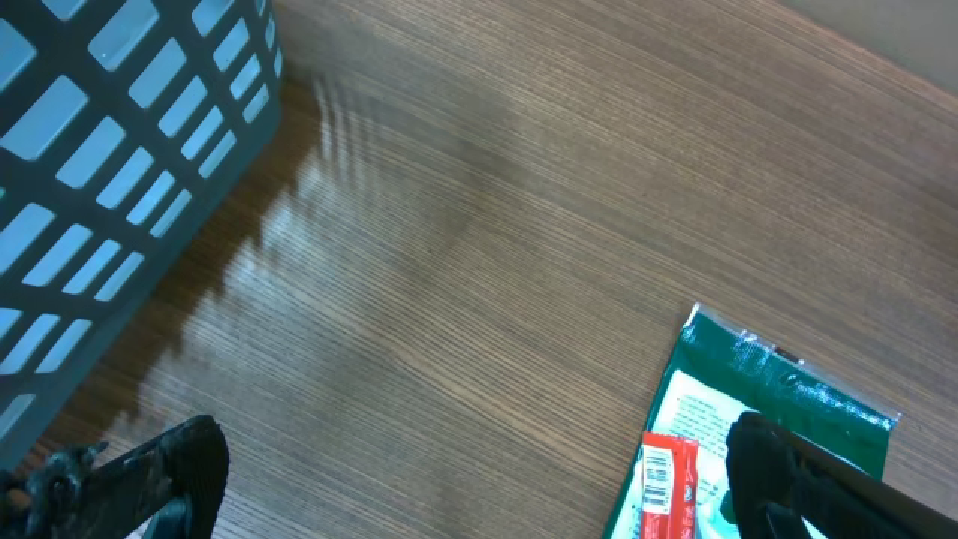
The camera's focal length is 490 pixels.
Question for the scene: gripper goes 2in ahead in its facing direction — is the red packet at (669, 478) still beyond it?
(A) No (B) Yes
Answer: B
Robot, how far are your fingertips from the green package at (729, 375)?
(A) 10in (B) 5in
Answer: A
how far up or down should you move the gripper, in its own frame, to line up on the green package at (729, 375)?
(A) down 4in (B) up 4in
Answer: A
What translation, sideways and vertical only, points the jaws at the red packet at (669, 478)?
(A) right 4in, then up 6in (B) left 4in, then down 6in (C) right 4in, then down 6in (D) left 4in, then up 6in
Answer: C
